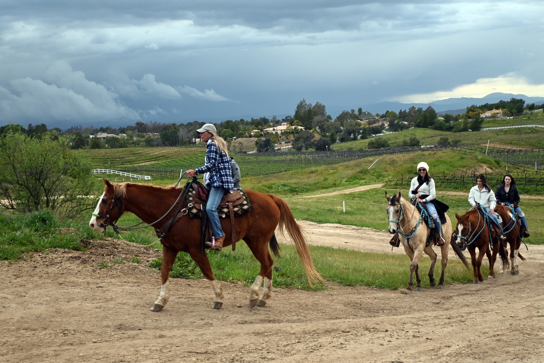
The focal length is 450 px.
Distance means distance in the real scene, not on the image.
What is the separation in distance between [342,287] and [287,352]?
527 centimetres

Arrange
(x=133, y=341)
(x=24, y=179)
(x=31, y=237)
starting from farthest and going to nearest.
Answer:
(x=24, y=179), (x=31, y=237), (x=133, y=341)

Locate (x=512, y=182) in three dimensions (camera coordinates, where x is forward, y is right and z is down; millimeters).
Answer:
(14695, 7811, 28)

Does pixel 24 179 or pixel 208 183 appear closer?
pixel 208 183

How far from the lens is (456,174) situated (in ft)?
157

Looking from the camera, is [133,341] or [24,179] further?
[24,179]

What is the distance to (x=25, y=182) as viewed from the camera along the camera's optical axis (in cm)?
2019

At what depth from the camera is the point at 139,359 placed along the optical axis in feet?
18.6

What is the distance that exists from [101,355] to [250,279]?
5.04 metres

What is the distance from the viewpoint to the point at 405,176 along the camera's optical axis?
49219 millimetres

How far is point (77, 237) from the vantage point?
36.1ft

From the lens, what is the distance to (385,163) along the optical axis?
2205 inches

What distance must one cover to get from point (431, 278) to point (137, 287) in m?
7.47

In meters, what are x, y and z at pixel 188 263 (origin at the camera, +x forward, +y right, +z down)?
(10.91, -2.02, 1.98)

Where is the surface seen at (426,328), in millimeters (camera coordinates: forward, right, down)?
(7219, 2460, 2348)

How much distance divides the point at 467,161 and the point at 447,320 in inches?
1872

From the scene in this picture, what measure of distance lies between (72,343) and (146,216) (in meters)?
2.52

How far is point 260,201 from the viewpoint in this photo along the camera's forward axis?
8.96 metres

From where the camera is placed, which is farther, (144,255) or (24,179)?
(24,179)

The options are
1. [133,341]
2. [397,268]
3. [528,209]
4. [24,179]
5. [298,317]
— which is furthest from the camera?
[528,209]

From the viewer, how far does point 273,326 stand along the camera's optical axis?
7.21 m

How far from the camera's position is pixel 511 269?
1406 cm

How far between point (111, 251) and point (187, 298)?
3185 millimetres
